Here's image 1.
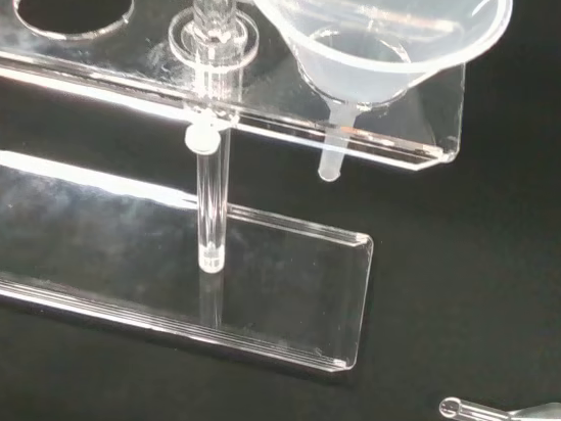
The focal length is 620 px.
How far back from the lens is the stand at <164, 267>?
0.392 m.
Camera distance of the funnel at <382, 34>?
0.238 m.
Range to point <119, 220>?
0.409 m.
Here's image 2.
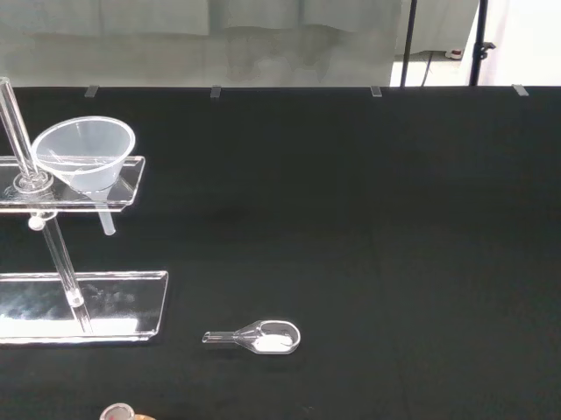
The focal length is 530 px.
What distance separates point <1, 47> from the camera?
1.364 m.
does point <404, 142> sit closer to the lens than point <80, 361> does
No.
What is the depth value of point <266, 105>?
1.002 m.
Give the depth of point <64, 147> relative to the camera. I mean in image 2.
0.512 m.
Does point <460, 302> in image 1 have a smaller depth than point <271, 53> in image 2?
Yes.
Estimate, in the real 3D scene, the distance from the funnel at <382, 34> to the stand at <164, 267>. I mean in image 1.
0.216 m.
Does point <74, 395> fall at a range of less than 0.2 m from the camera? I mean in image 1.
No.
